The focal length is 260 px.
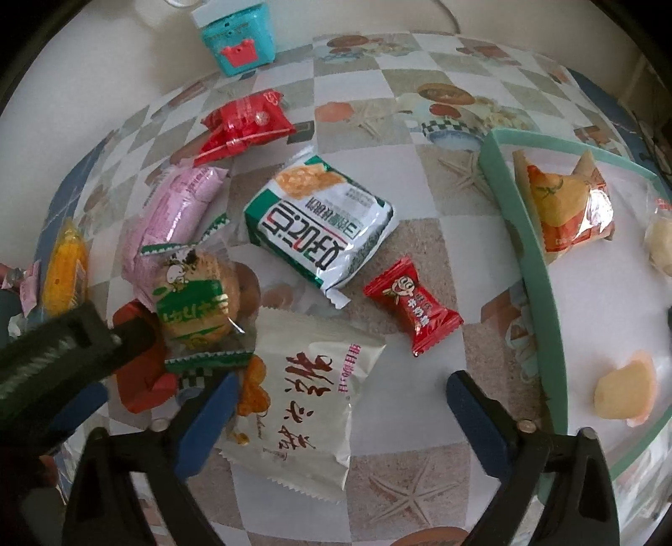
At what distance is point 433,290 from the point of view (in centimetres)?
12.5

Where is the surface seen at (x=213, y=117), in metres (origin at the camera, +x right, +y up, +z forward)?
(-0.096, 0.135, 0.143)

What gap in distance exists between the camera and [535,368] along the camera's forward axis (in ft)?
0.35

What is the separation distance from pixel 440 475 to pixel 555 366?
79 millimetres

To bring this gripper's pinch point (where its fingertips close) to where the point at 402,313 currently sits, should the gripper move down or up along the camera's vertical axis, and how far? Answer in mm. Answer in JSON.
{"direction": "up", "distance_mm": 29}

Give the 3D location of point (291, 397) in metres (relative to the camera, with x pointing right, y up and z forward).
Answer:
(-0.021, -0.044, 0.104)

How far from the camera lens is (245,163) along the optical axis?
0.16 meters

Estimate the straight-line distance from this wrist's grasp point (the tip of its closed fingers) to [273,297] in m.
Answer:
0.05

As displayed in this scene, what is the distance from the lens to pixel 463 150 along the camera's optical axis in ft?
0.47

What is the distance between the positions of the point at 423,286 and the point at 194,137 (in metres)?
0.24

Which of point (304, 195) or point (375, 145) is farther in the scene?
point (375, 145)

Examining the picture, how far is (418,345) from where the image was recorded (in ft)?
0.36

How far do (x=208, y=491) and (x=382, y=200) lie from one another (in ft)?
0.65

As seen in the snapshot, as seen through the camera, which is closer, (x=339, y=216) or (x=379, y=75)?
(x=339, y=216)

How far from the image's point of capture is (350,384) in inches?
4.05

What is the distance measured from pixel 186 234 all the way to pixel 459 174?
176mm

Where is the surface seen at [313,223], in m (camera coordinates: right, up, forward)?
(-0.012, 0.033, 0.114)

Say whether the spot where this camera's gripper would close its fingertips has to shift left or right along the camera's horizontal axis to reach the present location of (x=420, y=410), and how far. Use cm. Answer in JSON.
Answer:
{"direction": "right", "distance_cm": 3.8}

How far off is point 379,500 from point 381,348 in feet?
0.28

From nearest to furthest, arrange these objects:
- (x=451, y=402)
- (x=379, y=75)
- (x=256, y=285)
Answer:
(x=451, y=402)
(x=256, y=285)
(x=379, y=75)

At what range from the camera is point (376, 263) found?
0.13 metres

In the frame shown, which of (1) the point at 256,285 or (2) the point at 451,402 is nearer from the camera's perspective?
(2) the point at 451,402

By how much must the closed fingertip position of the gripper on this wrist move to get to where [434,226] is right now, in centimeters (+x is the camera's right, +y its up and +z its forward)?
(5.1, 7.5, 0.4)

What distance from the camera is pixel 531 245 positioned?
10.1 cm

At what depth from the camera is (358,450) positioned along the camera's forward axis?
0.11m

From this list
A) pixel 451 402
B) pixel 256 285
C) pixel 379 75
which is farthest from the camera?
pixel 379 75

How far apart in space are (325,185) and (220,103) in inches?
8.32
